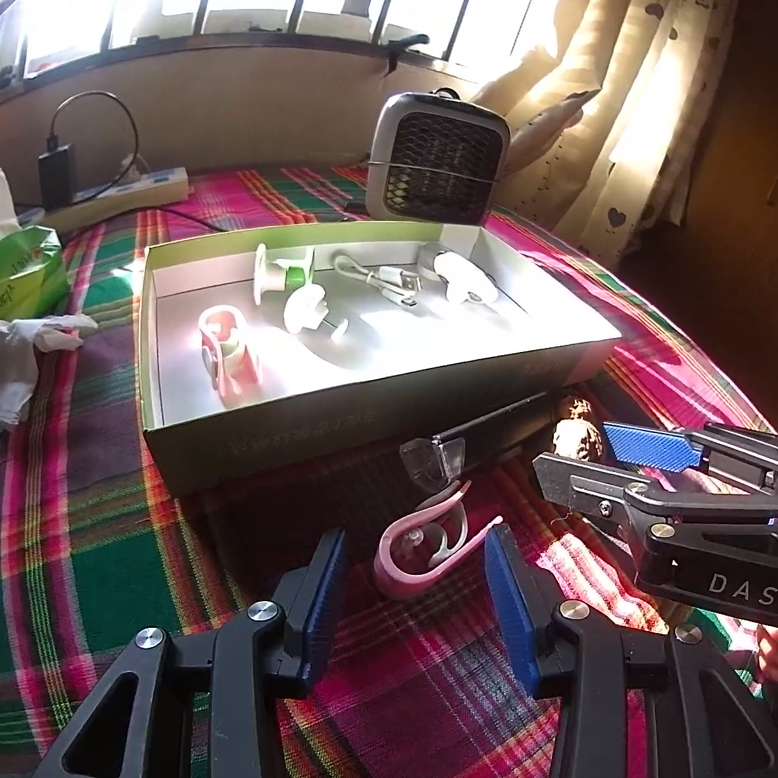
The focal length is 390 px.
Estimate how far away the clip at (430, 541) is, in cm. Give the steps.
Real span ~ 2.2 cm
Edge pixels: (408, 515), (452, 568)
Span in the image = sqrt((452 - 408)**2 + (568 - 515)**2) = 69 px
Depth = focal length * real span / span in the image = 390 * 2.2 / 69 = 12.4 cm
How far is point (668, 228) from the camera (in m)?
0.78
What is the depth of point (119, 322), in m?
0.17
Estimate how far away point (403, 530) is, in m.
0.12
